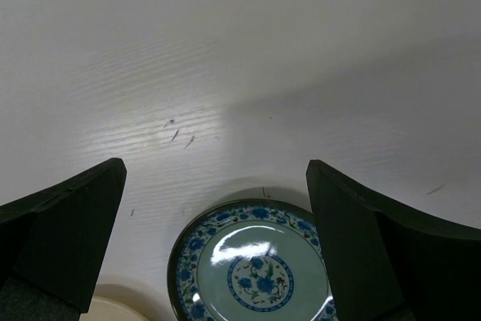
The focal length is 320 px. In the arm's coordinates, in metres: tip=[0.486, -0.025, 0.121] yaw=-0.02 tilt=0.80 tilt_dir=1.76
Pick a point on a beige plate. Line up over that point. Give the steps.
Beige plate: pixel (106, 311)
Going straight down, the gripper lands at: (247, 139)
Offset right in the image: about -0.126 m
Offset up in the image: about -0.160 m
Image right, in the arm's axes = (cos(yaw), sin(yaw)) = (cos(-0.02), sin(-0.02)) = (1.000, -0.020)
Image up, in the arm's axes = (-sin(yaw), cos(yaw)) = (0.020, 1.000)
Move = offset right * image right + offset up * image up = -0.126 * (1.000, -0.020) + (-0.160) * (0.020, 1.000) = (-0.129, -0.157) m
Target = tip + move = (0.486, -0.025) + (-0.129, -0.157) = (0.357, -0.182) m
Length of the move = sqrt((-0.129)^2 + (-0.157)^2) = 0.203 m
Lined up before the move (within 0.02 m)? 0.203 >= 0.02, so no
